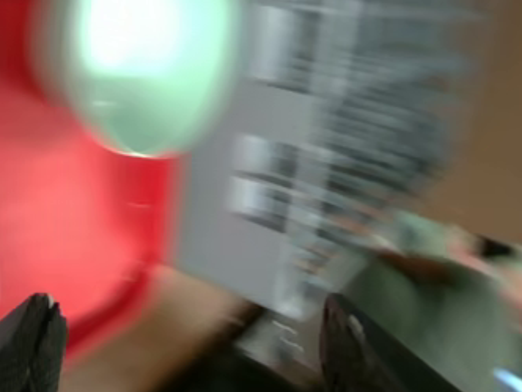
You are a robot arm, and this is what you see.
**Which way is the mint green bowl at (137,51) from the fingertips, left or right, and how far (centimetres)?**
left 3.3

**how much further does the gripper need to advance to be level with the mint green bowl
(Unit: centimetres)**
22.8

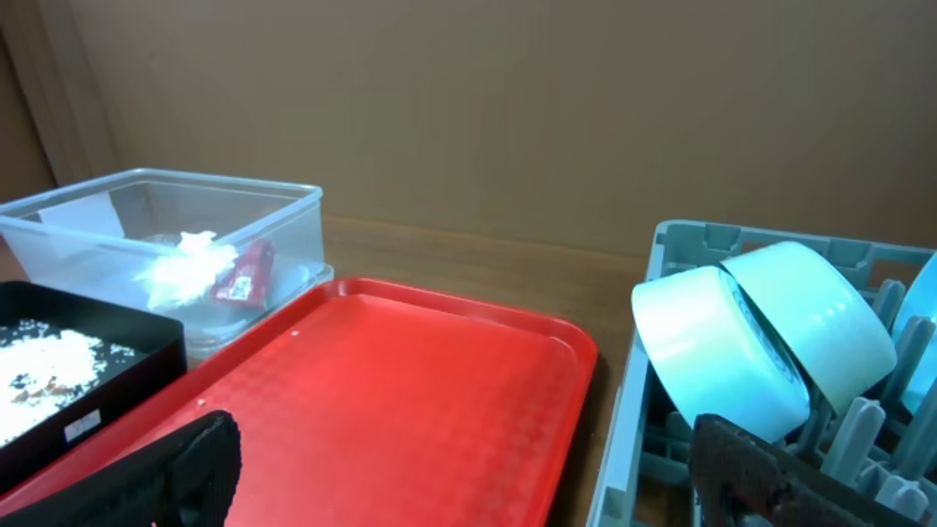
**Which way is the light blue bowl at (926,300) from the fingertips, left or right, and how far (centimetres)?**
right 32.4

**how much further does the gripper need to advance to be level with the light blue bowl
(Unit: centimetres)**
22.1

